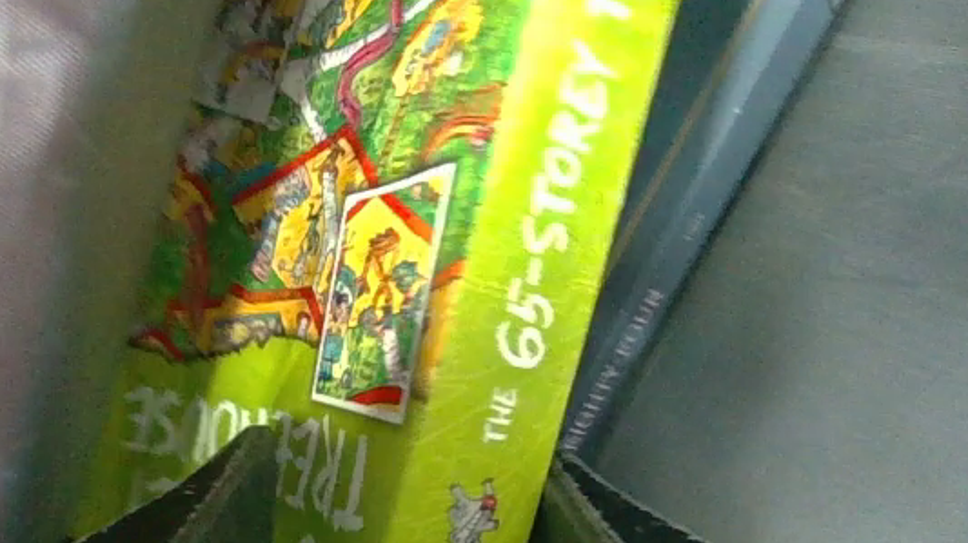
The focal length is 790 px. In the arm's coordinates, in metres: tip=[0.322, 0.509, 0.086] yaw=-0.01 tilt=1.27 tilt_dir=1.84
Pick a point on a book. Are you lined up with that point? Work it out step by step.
Book: pixel (436, 51)
Where the gripper would land if lowered vertically: (394, 441)
Gap right in the image ~ 0.038 m
Gap up in the image ~ 0.049 m
Image right, in the arm's axes = (cos(yaw), sin(yaw)) = (cos(-0.01), sin(-0.01)) = (1.000, -0.010)
Image up, in the arm's axes = (-sin(yaw), cos(yaw)) = (0.010, 1.000)
Move = gap right * image right + gap up * image up = 0.038 * (1.000, -0.010) + 0.049 * (0.010, 1.000) = (0.038, 0.049) m
Goal = tip + move = (0.322, 0.509) + (0.038, 0.049) = (0.360, 0.558) m
Distance to move = sqrt(0.038**2 + 0.049**2) = 0.062 m
Lined up (within 0.02 m)? 0.062 >= 0.02, so no
